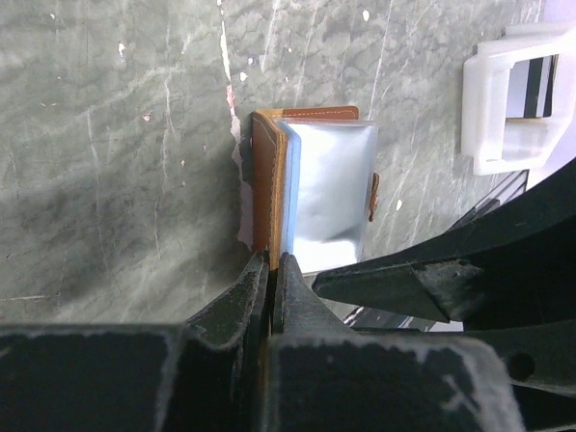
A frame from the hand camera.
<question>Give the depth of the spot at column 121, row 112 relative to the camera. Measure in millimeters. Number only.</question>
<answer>145</answer>
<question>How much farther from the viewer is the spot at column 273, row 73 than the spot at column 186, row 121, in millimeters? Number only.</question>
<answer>30</answer>
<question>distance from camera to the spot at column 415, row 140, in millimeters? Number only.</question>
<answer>332</answer>
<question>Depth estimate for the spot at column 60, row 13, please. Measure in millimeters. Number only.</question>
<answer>124</answer>
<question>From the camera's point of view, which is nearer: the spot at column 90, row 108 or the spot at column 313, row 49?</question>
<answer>spot at column 90, row 108</answer>
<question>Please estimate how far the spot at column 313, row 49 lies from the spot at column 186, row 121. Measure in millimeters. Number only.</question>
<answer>92</answer>
